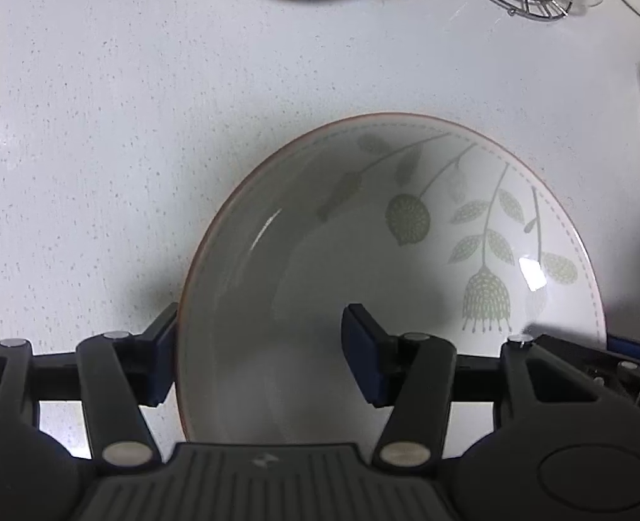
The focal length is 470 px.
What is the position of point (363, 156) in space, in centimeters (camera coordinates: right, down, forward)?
(1.7, -4.0, 17.7)

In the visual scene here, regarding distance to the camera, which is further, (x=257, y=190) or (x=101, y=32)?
(x=101, y=32)

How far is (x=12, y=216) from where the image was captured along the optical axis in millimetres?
177

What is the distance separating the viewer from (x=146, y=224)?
19.5cm

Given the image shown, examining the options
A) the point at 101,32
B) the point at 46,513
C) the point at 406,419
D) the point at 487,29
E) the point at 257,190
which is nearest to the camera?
the point at 46,513

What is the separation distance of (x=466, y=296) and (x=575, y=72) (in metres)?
0.23

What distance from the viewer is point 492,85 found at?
275 millimetres

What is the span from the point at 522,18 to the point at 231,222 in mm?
296

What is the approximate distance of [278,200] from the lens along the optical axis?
170 millimetres

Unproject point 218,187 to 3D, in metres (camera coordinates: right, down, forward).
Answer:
(-0.046, -0.033, 0.208)

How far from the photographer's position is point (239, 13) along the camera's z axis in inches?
9.11

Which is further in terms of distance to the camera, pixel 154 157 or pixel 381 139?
pixel 154 157

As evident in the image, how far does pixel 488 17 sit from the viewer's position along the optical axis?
292 mm

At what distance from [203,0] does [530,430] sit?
253 millimetres

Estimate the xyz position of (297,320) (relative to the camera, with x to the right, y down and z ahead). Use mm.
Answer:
(-9, 24, 189)

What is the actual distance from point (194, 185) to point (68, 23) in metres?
0.12

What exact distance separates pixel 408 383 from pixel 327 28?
0.22m

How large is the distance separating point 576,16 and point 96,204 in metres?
0.41

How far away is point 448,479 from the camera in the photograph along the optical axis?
6.1cm

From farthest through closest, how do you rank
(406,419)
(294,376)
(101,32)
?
1. (101,32)
2. (294,376)
3. (406,419)

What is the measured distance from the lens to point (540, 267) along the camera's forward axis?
0.19 m

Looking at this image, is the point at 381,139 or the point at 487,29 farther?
the point at 487,29

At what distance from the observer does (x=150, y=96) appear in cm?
20.7
